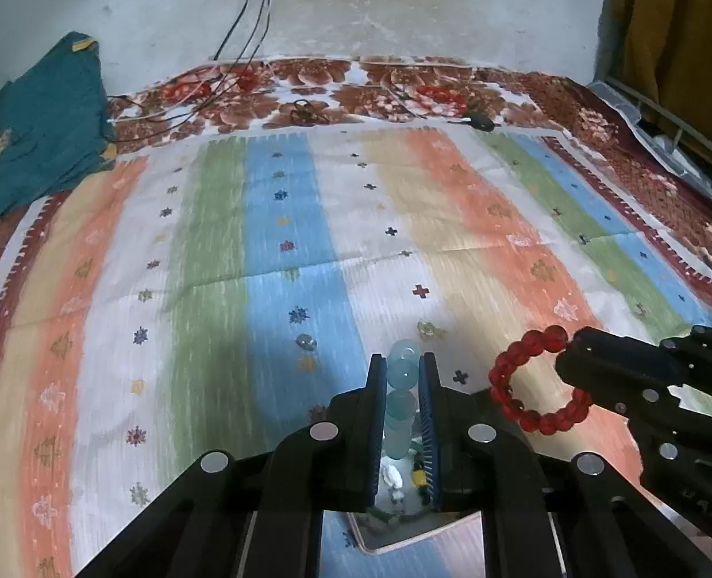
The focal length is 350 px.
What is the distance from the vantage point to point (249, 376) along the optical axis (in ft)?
1.076

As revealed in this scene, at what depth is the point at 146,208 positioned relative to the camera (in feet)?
1.615

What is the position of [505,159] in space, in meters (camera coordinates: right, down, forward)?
(0.312, -0.278, 0.667)

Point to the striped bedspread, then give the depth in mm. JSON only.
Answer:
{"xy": [292, 223], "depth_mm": 484}

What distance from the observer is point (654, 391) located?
0.095 metres

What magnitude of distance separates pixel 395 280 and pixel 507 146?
527 mm

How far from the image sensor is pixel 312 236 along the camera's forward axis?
46.6 cm

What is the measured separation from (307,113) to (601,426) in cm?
79.7

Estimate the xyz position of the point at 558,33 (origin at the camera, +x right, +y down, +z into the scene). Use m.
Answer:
(0.664, -0.892, 0.828)

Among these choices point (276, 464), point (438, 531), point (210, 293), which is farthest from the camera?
point (210, 293)

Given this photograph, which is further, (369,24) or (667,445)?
(369,24)

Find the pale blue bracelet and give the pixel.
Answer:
(401, 400)

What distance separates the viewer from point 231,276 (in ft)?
1.356

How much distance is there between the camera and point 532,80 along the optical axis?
2.965 ft

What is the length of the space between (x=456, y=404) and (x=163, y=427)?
0.300 m

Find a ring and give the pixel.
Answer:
[304,342]

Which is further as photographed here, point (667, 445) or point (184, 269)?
point (184, 269)

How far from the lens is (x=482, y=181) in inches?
23.31

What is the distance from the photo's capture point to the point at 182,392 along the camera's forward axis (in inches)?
12.08

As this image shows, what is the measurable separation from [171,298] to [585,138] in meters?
1.105
